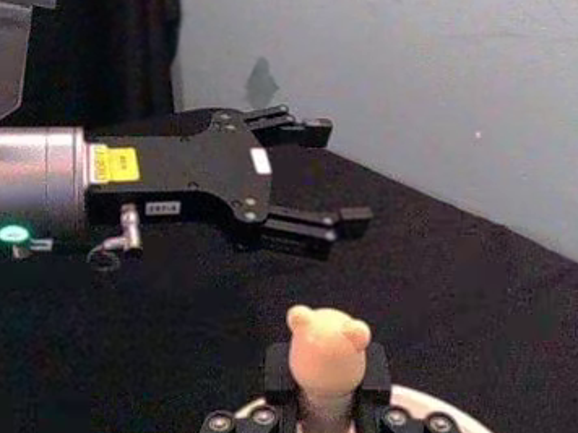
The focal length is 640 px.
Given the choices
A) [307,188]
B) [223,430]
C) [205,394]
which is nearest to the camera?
[223,430]

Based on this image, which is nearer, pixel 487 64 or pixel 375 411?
pixel 375 411

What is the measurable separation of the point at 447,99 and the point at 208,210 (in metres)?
0.331

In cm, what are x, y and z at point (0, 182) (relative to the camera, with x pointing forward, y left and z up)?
(30.0, 13.5, 1.6)

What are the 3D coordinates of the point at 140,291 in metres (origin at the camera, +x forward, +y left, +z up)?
(0.476, 0.109, -0.054)

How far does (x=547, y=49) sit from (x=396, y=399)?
0.343m

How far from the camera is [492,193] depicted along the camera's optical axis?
0.579 meters

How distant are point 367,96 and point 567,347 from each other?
1.118ft

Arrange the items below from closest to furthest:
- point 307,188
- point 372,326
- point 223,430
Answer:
1. point 223,430
2. point 372,326
3. point 307,188

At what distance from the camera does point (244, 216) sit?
32.3cm

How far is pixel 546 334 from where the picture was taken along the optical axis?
1.435 ft

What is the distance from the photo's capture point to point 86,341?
42.1 centimetres

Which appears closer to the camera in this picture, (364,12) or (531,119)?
(531,119)

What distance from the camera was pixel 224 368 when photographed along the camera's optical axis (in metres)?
0.403

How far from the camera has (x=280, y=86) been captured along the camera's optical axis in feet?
2.575

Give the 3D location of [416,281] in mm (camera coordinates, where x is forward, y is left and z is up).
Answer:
(497, -98, -49)

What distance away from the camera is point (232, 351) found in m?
0.418

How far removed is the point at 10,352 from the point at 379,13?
447mm

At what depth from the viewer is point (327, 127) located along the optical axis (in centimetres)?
39.4

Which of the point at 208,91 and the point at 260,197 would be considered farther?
the point at 208,91

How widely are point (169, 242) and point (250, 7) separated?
38.0cm

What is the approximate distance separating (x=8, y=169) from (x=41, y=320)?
0.168 meters

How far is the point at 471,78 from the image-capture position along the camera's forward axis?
56.1cm
